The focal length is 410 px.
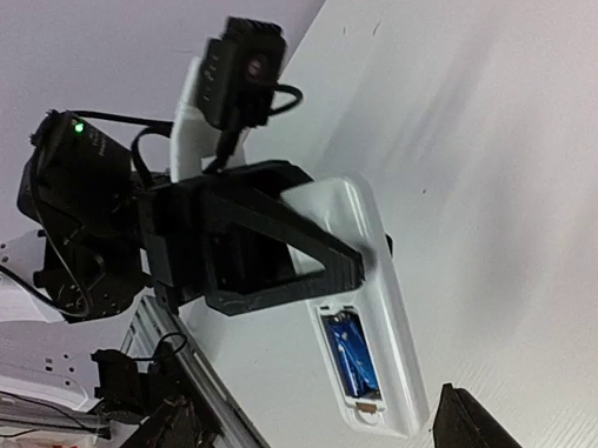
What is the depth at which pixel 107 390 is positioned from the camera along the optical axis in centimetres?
42.4

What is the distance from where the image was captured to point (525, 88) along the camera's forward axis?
12.99 inches

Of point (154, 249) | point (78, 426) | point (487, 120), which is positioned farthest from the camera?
point (78, 426)

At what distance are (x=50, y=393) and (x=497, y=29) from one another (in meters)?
0.643

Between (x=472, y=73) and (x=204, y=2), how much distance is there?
0.406 metres

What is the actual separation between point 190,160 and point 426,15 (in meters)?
0.396

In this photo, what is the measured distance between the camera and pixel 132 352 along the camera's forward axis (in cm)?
68.2

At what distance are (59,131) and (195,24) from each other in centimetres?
42.3

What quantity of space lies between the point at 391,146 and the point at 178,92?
0.342 meters

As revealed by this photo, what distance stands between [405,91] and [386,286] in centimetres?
33.6

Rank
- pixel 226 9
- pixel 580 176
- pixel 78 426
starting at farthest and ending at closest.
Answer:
pixel 78 426, pixel 226 9, pixel 580 176

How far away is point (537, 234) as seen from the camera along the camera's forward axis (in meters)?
0.293

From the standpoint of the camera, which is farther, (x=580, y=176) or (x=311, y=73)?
(x=311, y=73)

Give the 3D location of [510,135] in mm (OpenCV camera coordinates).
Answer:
(194, -81, 332)

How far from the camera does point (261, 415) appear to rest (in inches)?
17.42

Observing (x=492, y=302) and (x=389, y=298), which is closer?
(x=389, y=298)

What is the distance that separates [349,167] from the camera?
0.463 meters

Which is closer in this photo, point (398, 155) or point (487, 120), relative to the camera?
point (487, 120)

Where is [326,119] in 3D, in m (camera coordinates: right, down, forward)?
(0.036, -0.137, 0.516)

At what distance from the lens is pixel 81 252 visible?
0.814ft

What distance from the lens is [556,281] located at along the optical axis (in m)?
0.271

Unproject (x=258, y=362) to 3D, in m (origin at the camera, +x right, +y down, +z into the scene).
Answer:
(-0.050, 0.169, 0.473)

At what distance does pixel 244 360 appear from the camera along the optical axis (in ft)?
1.612
